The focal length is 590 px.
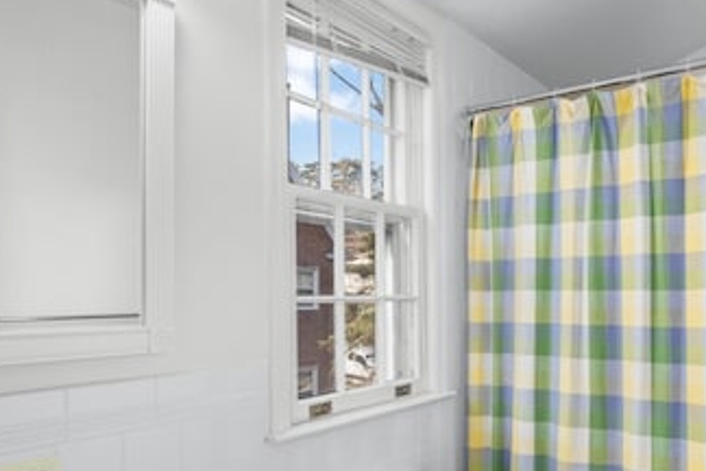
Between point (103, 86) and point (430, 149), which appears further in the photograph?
point (430, 149)

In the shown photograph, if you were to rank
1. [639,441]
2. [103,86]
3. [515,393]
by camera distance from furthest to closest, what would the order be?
1. [515,393]
2. [639,441]
3. [103,86]

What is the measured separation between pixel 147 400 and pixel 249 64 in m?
0.80

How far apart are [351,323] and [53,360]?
87cm

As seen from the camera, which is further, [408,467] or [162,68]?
[408,467]

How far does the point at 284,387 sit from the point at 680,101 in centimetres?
137

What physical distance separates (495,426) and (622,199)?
0.88 metres

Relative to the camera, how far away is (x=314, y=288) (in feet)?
5.52

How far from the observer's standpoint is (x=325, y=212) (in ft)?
5.75

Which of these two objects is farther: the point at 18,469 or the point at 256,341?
the point at 256,341

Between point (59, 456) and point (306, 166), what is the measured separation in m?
0.94

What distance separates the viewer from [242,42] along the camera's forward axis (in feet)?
4.90

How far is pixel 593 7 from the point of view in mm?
2040

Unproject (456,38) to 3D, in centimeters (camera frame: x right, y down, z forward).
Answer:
(40, -71, 220)

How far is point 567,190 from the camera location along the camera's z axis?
185 centimetres

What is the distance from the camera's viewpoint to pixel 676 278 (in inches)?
63.1

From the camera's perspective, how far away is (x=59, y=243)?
1171mm

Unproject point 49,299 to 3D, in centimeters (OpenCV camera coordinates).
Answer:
(-53, 12, 114)

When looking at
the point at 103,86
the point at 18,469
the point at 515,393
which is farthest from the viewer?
the point at 515,393

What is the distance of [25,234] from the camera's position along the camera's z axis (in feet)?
3.71

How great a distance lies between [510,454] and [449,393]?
0.30 metres

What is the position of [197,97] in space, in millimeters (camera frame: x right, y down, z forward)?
(-327, -294, 1393)

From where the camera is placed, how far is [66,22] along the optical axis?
1.24m
